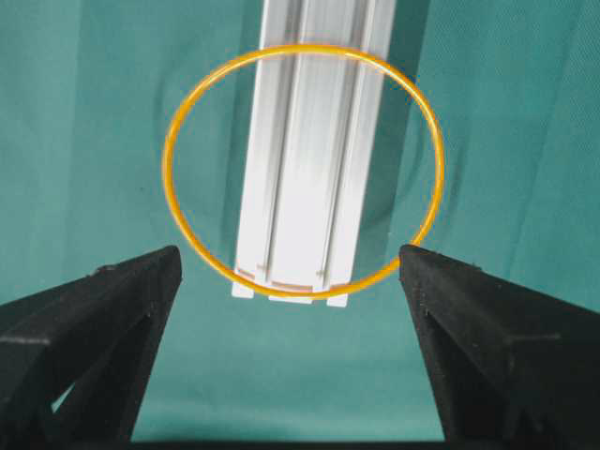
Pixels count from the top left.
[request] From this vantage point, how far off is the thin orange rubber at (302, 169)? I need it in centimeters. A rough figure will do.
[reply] 30 cm
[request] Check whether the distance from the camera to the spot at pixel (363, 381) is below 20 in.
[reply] Yes
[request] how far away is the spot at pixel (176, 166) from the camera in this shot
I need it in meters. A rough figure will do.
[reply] 0.32 m
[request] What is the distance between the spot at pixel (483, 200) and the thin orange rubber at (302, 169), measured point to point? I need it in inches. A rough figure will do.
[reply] 4 in
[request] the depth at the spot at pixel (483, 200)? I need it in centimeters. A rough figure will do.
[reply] 34 cm
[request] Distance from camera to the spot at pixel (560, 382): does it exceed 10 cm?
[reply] No
